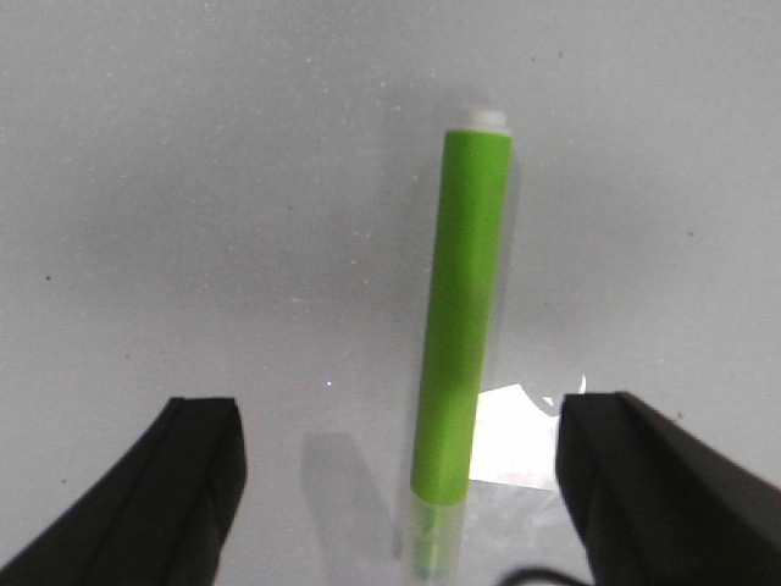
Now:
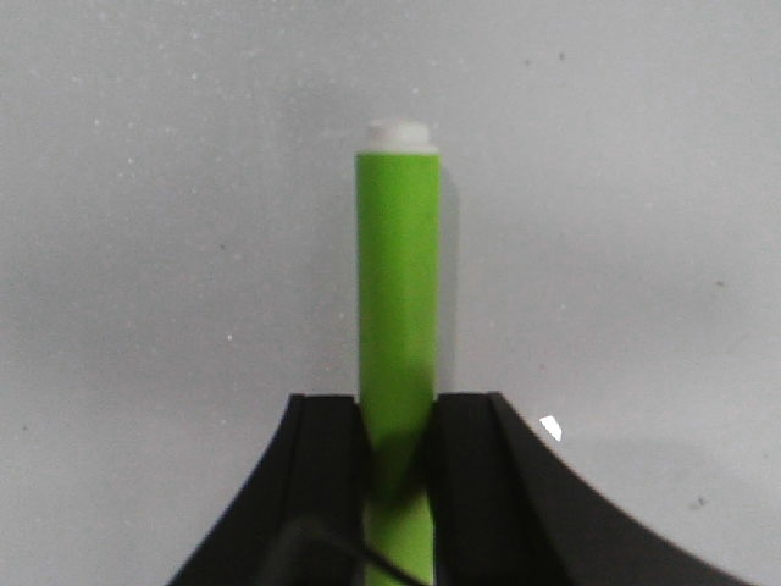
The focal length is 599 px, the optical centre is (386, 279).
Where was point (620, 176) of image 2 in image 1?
[608, 148]
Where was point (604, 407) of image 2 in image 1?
[598, 337]
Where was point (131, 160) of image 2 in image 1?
[219, 139]
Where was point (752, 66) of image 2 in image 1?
[713, 59]
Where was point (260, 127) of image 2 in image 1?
[321, 111]
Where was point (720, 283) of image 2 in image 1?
[691, 234]
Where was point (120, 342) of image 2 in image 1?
[206, 285]
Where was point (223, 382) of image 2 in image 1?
[289, 318]
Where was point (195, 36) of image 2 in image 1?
[272, 40]
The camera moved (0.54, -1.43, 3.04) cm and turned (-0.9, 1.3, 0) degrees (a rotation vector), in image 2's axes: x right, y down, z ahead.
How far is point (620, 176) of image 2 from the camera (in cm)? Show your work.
Same point in image 1: (608, 148)
Lens distortion: small
Without the rotation = (608, 148) rotated by (0.9, -1.3, 0) degrees = (593, 139)
Parallax in y = 139 − 176 = -37 px
Pixels from centre = 139 − 279 = -140 px
Depth = (focal length × move down − pixels from centre × move ahead) / parallax = (599 × (-1.43) − (-140) × 3.04) / (-37) = (-856.57 − (-425.6)) / (-37) = -430.97 / (-37) = 11.6 cm
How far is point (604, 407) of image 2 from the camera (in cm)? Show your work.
Same point in image 1: (598, 337)
Lens distortion: small
Without the rotation = (598, 337) rotated by (0.9, -1.3, 0) degrees = (583, 327)
Parallax in y = 327 − 407 = -80 px
Pixels from centre = 327 − 279 = 48 px
Depth = (focal length × move down − pixels from centre × move ahead) / parallax = (599 × (-1.43) − 48 × 3.04) / (-80) = (-856.57 − 145.92) / (-80) = -1002.49 / (-80) = 12.5 cm
